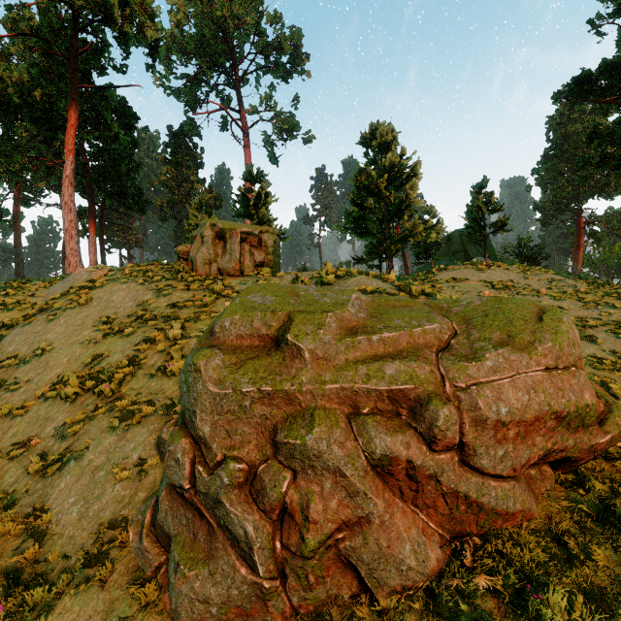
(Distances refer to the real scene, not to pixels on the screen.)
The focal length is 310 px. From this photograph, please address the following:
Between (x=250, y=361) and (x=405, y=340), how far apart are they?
1.83m

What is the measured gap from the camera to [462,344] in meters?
3.68

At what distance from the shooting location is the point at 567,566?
9.61ft

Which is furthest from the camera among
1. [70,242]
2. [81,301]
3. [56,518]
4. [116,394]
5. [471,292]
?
[70,242]

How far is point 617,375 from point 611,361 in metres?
1.25

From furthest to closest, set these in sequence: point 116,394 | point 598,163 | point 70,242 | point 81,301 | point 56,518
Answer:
point 598,163
point 70,242
point 81,301
point 116,394
point 56,518

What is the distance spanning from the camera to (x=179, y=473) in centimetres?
339

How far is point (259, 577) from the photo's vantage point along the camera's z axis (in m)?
3.11

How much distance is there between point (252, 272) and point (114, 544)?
34.9 feet

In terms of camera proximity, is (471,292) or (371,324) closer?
(371,324)

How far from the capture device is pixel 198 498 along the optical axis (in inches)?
133

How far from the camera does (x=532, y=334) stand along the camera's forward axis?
147 inches

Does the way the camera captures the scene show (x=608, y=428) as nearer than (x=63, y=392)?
Yes

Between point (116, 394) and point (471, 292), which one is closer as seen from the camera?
point (116, 394)

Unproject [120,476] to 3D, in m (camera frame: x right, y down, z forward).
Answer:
(-3.31, 2.90, 5.41)

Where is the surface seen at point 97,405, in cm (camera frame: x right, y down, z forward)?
(-479, 213, 698)

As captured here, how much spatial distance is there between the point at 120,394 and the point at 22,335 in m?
6.10

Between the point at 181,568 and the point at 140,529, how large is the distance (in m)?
1.12

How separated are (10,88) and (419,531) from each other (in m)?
36.0

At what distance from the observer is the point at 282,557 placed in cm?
313

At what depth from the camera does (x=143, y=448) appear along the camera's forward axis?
5.86 metres

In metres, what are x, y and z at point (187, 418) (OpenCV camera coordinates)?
(-1.39, 1.22, 3.51)

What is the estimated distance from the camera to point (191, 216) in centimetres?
4231
